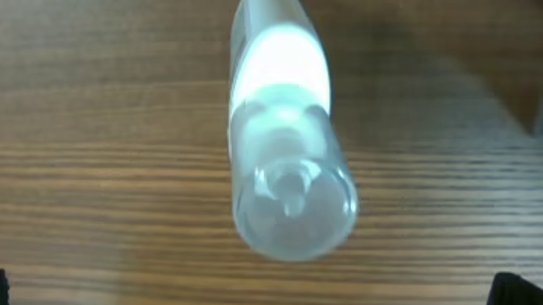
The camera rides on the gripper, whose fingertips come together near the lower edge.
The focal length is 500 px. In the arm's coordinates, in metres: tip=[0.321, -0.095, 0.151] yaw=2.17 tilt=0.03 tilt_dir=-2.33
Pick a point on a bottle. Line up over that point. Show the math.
Bottle: pixel (296, 195)
Spot straight below the gripper: (248, 219)
Error right in the picture ≈ 0.011 m
Error up in the picture ≈ 0.006 m
Picture right, in the arm's axes = (cos(yaw), sin(yaw)) = (cos(2.17), sin(2.17)) = (-0.564, 0.826)
Picture up, in the arm's axes = (-sin(yaw), cos(yaw)) = (-0.826, -0.564)
Move = error right · picture right + error up · picture up = 0.011 · (-0.564, 0.826) + 0.006 · (-0.826, -0.564) = (-0.011, 0.006) m
Target = tip + move = (0.321, -0.095) + (-0.011, 0.006) = (0.310, -0.089) m
Distance to move = √((-0.011)² + 0.006²) = 0.013 m
Lined up before moving (within 0.02 m)? 0.013 < 0.02, so yes
